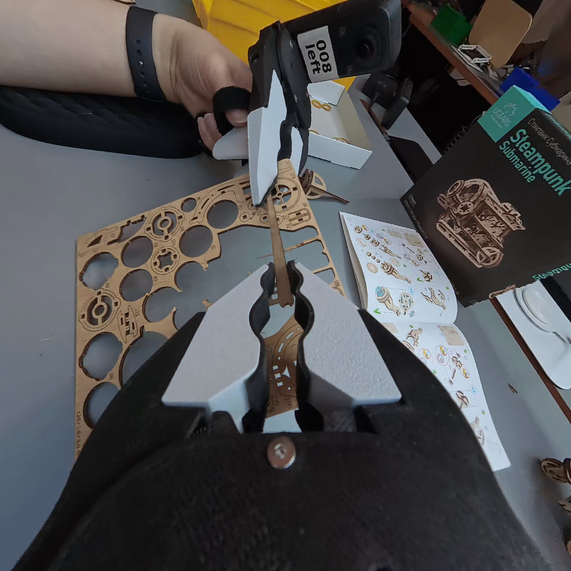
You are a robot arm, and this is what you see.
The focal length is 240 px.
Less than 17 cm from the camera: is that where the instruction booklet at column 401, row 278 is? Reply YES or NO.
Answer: NO.
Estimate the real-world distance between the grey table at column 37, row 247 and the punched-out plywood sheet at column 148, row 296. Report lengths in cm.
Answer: About 10.2 cm.
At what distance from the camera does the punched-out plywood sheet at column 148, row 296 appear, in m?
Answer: About 0.165 m.
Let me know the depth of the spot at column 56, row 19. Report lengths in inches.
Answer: About 7.7 in.
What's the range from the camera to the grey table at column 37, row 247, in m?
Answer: About 0.181 m.
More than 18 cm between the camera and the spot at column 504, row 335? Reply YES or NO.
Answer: YES.
